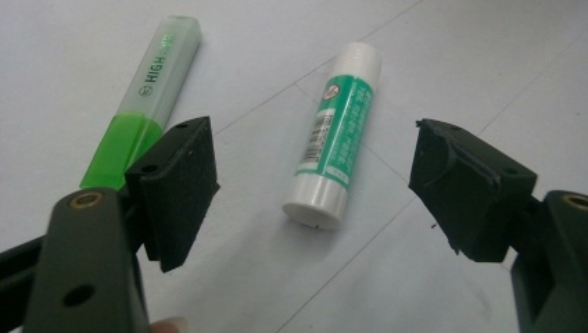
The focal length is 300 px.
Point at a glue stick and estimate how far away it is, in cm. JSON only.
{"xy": [315, 203], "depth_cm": 11.6}
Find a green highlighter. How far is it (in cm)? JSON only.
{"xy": [139, 121], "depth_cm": 14.6}
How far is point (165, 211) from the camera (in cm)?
7.6
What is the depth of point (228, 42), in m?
0.19
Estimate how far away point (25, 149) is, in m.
0.15
